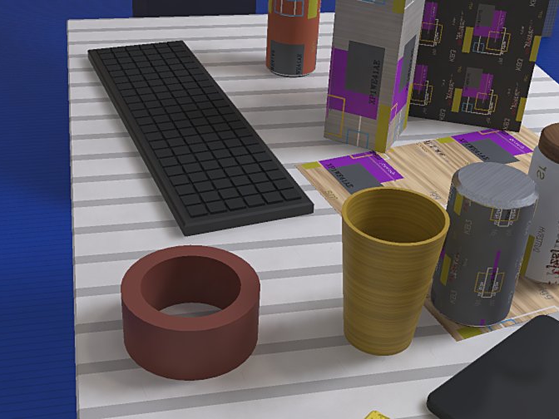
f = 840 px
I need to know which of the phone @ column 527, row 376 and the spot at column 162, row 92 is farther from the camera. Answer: The spot at column 162, row 92.
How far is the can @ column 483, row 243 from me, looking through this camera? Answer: 25.2 inches.
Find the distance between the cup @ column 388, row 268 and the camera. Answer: 23.5 inches.
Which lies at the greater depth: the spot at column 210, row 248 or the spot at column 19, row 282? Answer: The spot at column 19, row 282.
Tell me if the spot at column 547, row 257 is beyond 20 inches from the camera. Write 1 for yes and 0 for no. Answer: 1
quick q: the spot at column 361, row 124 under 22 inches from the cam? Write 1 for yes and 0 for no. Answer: 0
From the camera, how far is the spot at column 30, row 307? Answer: 69.1 inches.
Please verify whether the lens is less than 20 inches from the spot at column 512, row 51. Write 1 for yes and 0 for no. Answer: 0
